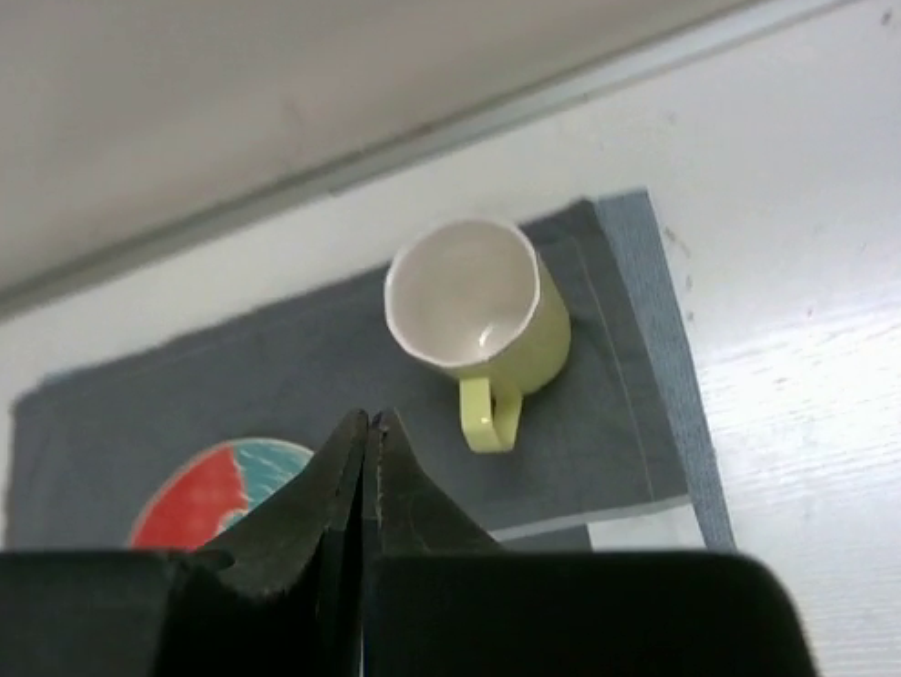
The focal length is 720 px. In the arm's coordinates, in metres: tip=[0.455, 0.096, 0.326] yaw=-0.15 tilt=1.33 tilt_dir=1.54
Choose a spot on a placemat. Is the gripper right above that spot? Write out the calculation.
Placemat: pixel (606, 464)
Spot straight below the gripper: (621, 566)
Offset right in the picture ≈ 0.000 m
Offset up in the picture ≈ 0.055 m
Picture right, in the arm's axes = (cos(yaw), sin(yaw)) = (cos(-0.15), sin(-0.15)) = (0.989, -0.149)
Picture up, in the arm's axes = (-sin(yaw), cos(yaw)) = (0.149, 0.989)
Move = offset right × picture right + offset up × picture up = 0.000 × (0.989, -0.149) + 0.055 × (0.149, 0.989) = (0.008, 0.054) m
New position = tip + move = (0.455, 0.096) + (0.008, 0.054) = (0.463, 0.150) m
Length of the move = √(0.008² + 0.054²) = 0.055 m
Lined up (within 0.02 m)? 0.055 ≥ 0.02, so no
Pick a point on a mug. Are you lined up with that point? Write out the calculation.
Mug: pixel (476, 312)
Spot straight below the gripper: (621, 566)
Offset right in the picture ≈ -0.044 m
Offset up in the picture ≈ 0.124 m
Picture right, in the arm's axes = (cos(yaw), sin(yaw)) = (cos(-0.15), sin(-0.15)) = (0.989, -0.149)
Picture up, in the arm's axes = (-sin(yaw), cos(yaw)) = (0.149, 0.989)
Move = offset right × picture right + offset up × picture up = -0.044 × (0.989, -0.149) + 0.124 × (0.149, 0.989) = (-0.025, 0.129) m
New position = tip + move = (0.455, 0.096) + (-0.025, 0.129) = (0.430, 0.225) m
Length of the move = √((-0.025)² + 0.129²) = 0.131 m
Lined up (within 0.02 m)? 0.131 ≥ 0.02, so no
